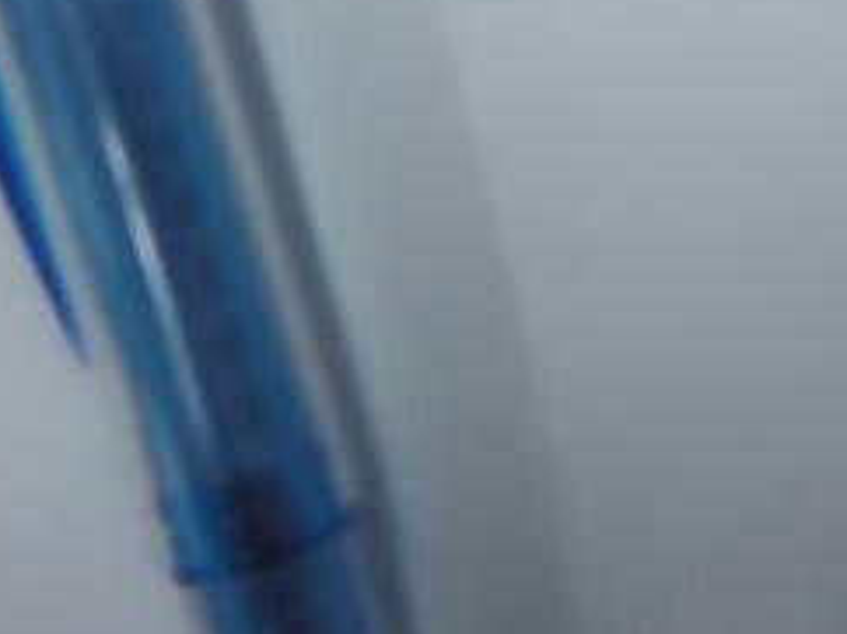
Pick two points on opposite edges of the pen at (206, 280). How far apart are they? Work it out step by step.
True size ≈ 1.5 cm
Edge pixels: (68, 329), (313, 244)
Size in the image = sqrt((313 - 68)^2 + (329 - 244)^2) = 259 px
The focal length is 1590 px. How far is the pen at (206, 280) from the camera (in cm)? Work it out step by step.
Distance from the camera = focal length * true size / size in the image = 1590 * 1.5 / 259 = 9.2 cm
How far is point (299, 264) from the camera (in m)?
0.10
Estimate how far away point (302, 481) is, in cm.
9.6
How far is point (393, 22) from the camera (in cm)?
9.8
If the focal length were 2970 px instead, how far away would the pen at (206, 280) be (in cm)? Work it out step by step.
Distance from the camera = focal length * true size / size in the image = 2970 * 1.5 / 259 = 17.2 cm
